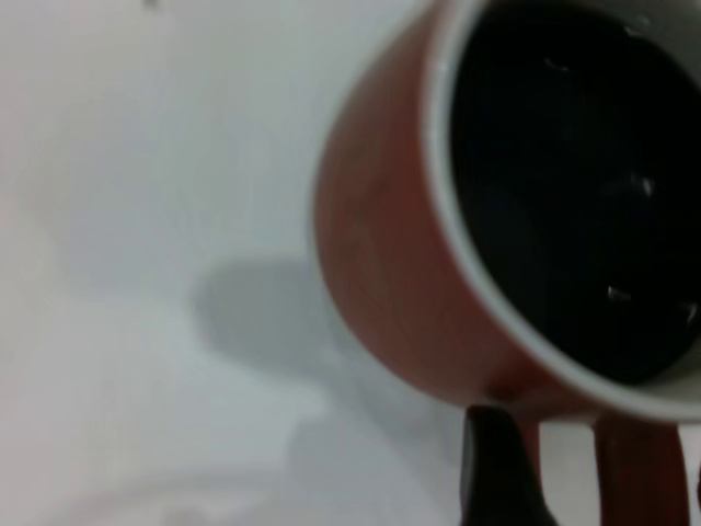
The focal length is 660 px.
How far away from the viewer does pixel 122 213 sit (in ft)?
0.464

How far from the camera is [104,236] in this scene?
0.460 feet

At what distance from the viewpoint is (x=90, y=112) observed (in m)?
0.141

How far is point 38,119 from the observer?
13.9cm

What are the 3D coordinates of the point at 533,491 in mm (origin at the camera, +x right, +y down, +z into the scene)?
(26, 31, 93)

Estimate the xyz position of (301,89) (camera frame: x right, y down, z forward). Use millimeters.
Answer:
(-10, -41, 151)

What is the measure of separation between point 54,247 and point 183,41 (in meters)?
0.052

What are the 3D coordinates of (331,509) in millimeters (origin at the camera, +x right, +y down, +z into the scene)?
(-3, 52, 145)

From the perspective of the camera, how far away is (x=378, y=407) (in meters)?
0.150

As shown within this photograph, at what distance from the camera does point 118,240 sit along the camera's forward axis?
0.462 ft

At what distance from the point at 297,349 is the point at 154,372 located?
0.099 ft

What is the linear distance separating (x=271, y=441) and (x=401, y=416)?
0.030 meters

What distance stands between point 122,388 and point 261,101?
69 millimetres

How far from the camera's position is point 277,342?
0.146 meters

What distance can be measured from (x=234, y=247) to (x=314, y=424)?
0.140 feet

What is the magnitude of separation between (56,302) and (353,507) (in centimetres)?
7.7

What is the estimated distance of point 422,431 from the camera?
0.498 feet

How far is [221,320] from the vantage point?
0.472 ft
